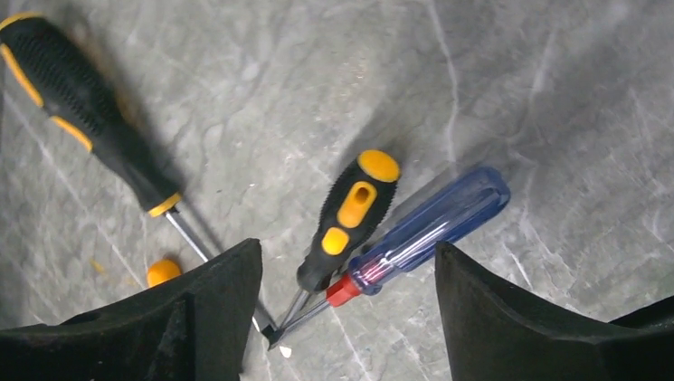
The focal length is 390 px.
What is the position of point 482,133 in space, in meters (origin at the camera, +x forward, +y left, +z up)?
(0.154, -0.058, 0.023)

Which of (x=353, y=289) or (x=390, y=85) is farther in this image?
(x=353, y=289)

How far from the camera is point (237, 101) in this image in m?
0.183

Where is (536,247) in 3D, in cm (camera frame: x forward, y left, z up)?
(16.7, -8.8, -2.5)

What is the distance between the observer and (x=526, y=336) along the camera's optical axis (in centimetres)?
6.4

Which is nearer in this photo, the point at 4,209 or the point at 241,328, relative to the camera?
the point at 241,328

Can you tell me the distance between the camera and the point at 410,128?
163 mm

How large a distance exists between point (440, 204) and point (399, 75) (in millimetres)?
54

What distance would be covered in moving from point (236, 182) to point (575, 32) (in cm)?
16.0

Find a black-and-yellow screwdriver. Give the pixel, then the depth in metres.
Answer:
(349, 210), 0.159 metres

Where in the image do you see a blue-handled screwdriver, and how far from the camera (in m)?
(434, 219), 0.159 m

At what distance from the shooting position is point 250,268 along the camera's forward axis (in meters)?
0.137

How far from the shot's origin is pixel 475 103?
0.150 metres

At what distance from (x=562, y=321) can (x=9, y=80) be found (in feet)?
0.911

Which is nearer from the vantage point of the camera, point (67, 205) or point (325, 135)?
point (325, 135)

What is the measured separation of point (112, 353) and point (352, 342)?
0.596 feet

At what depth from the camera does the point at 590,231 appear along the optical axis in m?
0.157

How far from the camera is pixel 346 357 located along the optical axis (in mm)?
236

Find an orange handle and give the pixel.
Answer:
(163, 271)

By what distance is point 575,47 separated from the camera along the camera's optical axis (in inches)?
5.18
